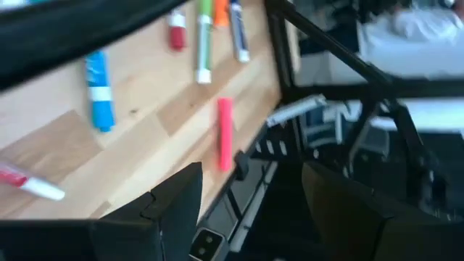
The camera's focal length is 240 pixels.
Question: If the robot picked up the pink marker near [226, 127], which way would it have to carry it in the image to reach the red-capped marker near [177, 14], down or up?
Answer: up

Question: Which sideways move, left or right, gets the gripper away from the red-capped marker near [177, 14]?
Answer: right

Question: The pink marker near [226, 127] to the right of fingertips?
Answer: no

